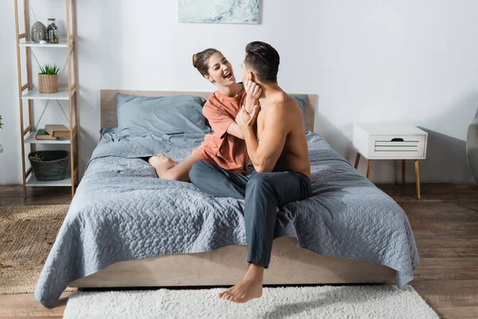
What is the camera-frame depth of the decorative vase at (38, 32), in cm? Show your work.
Edge pixels: (38, 20), (38, 43)
True size across the view ≈ 14.6 cm
Apparent size = 43 − 20 = 23 px
Focal length ≈ 610 px
Distance from the camera = focal length × true size / apparent size = 610 × 14.6 / 23 = 387.2 cm
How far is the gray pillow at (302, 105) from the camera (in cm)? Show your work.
Edge pixels: (290, 95), (305, 125)
True size across the view ≈ 24.3 cm
Apparent size = √((305 − 290)² + (125 − 95)²) = 34 px
Distance from the camera = focal length × true size / apparent size = 610 × 24.3 / 34 = 436.0 cm
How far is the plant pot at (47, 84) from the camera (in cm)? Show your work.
Edge pixels: (38, 83), (58, 83)
True size across the view ≈ 13.5 cm
Apparent size = 58 − 38 = 20 px
Distance from the camera = focal length × true size / apparent size = 610 × 13.5 / 20 = 411.8 cm
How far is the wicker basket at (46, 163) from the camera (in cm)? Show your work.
Edge pixels: (28, 158), (69, 158)
True size across the view ≈ 27.8 cm
Apparent size = 69 − 28 = 41 px
Distance from the camera = focal length × true size / apparent size = 610 × 27.8 / 41 = 413.6 cm
